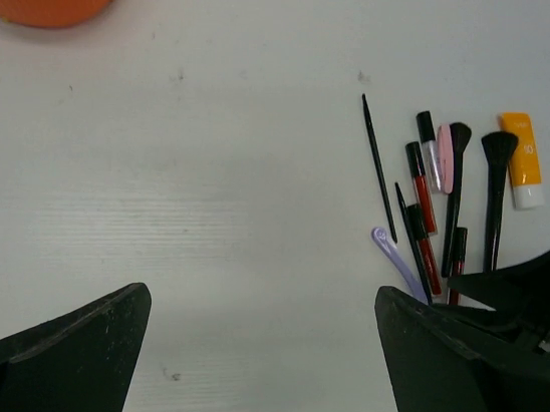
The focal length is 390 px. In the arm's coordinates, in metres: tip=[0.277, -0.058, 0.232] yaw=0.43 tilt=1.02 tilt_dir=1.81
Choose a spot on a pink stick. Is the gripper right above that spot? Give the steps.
Pink stick: at (446, 158)
Spot straight below the gripper: (198, 289)
Gap right in the picture ~ 0.264 m
Gap up in the picture ~ 0.146 m
Picture right, in the arm's axes = (cos(yaw), sin(yaw)) = (cos(0.43), sin(0.43)) = (0.909, 0.417)
Picture up, in the arm's axes = (-sin(yaw), cos(yaw)) = (-0.417, 0.909)
Move = gap right * picture right + gap up * picture up = 0.264 * (0.909, 0.417) + 0.146 * (-0.417, 0.909) = (0.179, 0.243) m
New position = tip + move = (0.277, -0.058) + (0.179, 0.243) = (0.456, 0.185) m
Length of the move = sqrt(0.179**2 + 0.243**2) = 0.302 m
Lined up (within 0.02 m)? 0.302 >= 0.02, so no
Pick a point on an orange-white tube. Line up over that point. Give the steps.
Orange-white tube: at (522, 155)
Spot straight below the gripper: (198, 289)
Gap right in the picture ~ 0.363 m
Gap up in the picture ~ 0.157 m
Picture right, in the arm's axes = (cos(yaw), sin(yaw)) = (cos(0.43), sin(0.43)) = (0.909, 0.417)
Picture up, in the arm's axes = (-sin(yaw), cos(yaw)) = (-0.417, 0.909)
Move = gap right * picture right + gap up * picture up = 0.363 * (0.909, 0.417) + 0.157 * (-0.417, 0.909) = (0.264, 0.294) m
New position = tip + move = (0.277, -0.058) + (0.264, 0.294) = (0.541, 0.236) m
Length of the move = sqrt(0.264**2 + 0.294**2) = 0.395 m
Lined up to begin with (within 0.02 m)? 0.395 >= 0.02, so no
